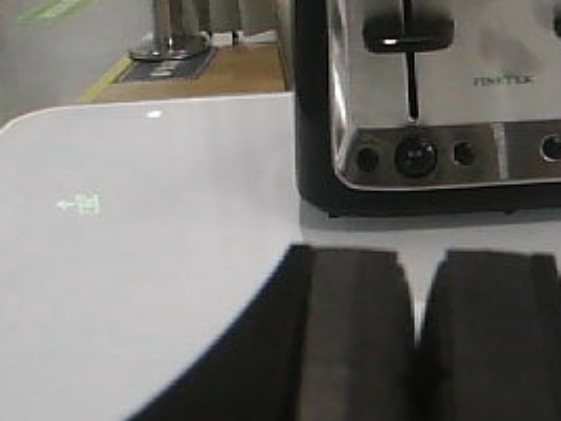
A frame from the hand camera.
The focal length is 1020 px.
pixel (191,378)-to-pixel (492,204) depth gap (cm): 54.3
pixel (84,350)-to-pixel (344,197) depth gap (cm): 8.7
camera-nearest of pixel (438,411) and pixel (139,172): pixel (438,411)
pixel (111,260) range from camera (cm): 65.9
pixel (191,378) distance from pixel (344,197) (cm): 55.7
